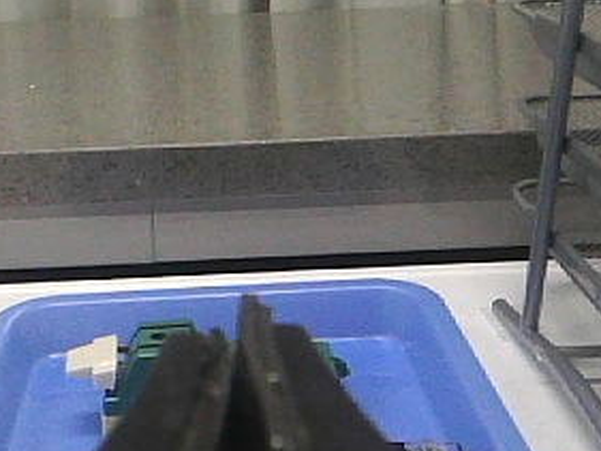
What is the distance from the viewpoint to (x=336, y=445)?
0.088 metres

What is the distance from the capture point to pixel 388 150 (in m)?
0.719

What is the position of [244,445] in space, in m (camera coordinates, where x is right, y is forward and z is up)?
(-0.006, 0.106, -0.022)

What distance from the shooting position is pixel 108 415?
525 millimetres

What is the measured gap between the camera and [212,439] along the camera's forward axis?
0.092m

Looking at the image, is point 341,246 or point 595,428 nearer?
point 595,428

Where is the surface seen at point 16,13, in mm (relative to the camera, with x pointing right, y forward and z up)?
(-332, 1196, 247)

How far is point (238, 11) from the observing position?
123.8cm

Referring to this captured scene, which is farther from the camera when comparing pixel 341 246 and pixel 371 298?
pixel 341 246

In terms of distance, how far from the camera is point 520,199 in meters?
0.653

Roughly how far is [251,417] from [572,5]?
0.447 m

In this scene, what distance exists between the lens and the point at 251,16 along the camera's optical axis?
122.1cm

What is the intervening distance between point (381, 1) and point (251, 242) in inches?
23.41

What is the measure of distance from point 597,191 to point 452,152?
20.5 centimetres

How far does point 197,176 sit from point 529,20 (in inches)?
9.68

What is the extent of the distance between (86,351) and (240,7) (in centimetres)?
77.4

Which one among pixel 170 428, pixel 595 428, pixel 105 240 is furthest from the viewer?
pixel 105 240

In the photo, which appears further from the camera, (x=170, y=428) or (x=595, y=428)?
(x=595, y=428)

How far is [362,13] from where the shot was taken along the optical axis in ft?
4.003

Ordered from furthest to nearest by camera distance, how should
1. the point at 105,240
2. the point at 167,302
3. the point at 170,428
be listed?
the point at 105,240
the point at 167,302
the point at 170,428

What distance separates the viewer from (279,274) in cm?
73.3

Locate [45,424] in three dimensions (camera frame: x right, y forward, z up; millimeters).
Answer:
(-131, 542, -102)

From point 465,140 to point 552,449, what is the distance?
0.252 metres
